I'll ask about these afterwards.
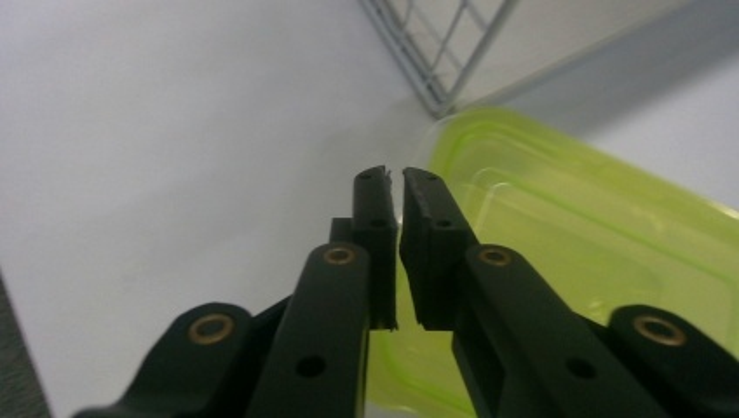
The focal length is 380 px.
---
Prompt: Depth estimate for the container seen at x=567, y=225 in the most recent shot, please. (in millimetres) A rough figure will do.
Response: 181mm

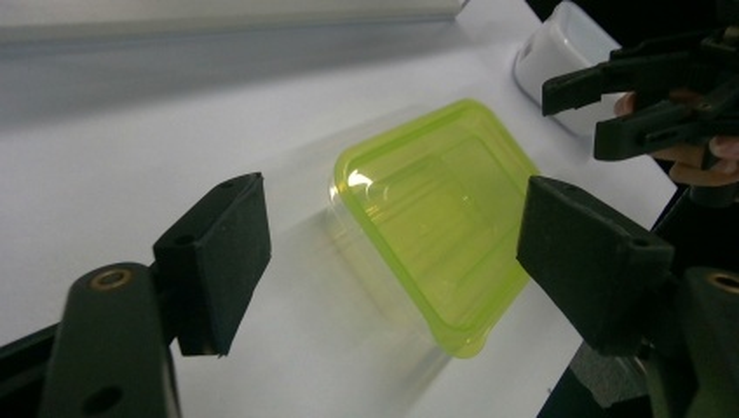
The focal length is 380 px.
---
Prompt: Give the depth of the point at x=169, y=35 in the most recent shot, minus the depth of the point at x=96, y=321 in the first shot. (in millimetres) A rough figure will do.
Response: 68mm

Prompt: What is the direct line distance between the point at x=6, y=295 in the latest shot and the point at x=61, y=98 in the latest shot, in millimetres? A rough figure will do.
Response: 95mm

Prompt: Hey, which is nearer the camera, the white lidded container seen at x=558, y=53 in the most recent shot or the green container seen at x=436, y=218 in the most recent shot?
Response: the green container

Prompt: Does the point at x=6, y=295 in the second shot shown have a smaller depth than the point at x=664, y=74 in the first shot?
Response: yes

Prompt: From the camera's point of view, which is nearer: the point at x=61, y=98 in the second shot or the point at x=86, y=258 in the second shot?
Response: the point at x=86, y=258 in the second shot

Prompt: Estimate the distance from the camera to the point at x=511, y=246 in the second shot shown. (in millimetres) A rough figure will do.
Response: 282mm

